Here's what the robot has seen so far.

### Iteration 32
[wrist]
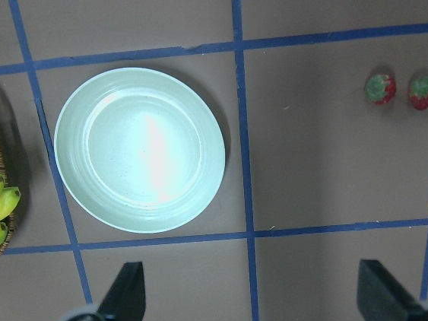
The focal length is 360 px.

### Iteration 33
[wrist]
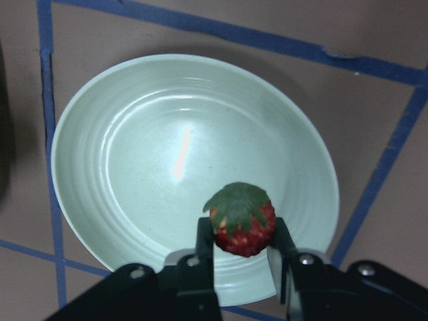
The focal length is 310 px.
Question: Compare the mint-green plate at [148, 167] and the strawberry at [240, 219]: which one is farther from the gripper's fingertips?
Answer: the mint-green plate

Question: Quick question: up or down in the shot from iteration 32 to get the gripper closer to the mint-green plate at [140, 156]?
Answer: up

